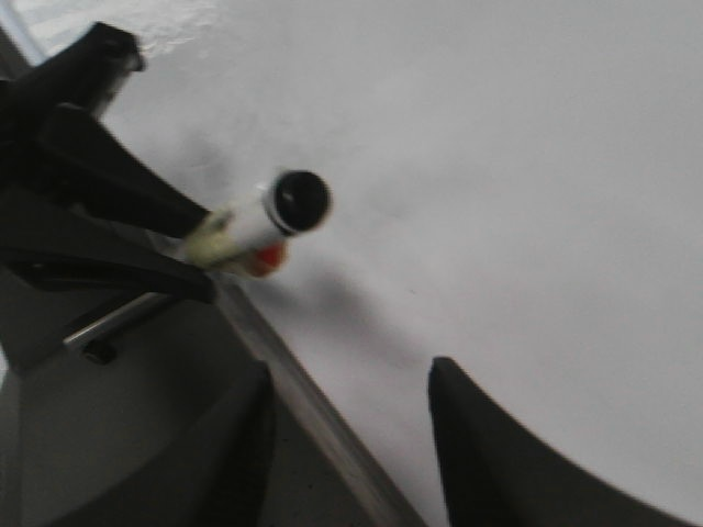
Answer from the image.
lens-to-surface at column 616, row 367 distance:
194 mm.
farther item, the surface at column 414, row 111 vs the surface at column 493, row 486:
The surface at column 414, row 111.
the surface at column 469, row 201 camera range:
238 mm.
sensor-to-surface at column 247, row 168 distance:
331 mm.
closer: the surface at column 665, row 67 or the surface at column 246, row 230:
The surface at column 246, row 230.
